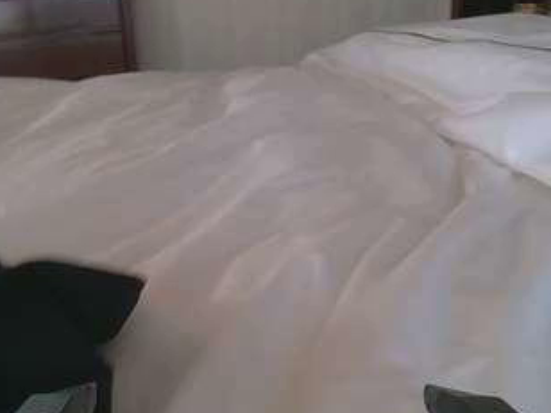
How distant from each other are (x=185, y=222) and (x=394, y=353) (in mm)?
245

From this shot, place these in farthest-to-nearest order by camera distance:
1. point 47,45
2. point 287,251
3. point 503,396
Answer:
point 47,45, point 287,251, point 503,396

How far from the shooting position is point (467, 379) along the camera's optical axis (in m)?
0.296

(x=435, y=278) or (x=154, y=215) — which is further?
(x=154, y=215)

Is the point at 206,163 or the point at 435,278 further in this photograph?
the point at 206,163

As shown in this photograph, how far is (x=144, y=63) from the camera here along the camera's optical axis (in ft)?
11.284

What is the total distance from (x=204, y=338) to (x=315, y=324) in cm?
5.7

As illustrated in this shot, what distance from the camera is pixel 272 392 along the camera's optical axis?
1.003ft

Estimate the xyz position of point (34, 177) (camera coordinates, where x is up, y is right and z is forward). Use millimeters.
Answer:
(26, -222, 635)

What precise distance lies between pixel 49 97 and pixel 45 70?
1.867 meters

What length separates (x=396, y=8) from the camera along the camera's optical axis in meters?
3.579

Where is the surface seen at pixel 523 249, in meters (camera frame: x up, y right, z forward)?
(-0.024, 0.138, 0.400)

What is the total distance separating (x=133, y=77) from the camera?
140.5cm

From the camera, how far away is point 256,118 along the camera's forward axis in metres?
0.817

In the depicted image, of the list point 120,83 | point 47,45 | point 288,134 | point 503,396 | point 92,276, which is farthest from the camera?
point 47,45

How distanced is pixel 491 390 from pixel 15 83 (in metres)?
1.300

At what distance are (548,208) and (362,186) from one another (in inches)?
5.61

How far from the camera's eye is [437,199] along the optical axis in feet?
1.713

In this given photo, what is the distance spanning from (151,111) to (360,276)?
658 mm

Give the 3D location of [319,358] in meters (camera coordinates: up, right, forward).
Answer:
(-0.070, 0.020, 0.323)

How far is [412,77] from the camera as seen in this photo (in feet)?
3.408

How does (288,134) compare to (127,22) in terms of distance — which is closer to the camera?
(288,134)

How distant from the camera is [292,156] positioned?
668 millimetres
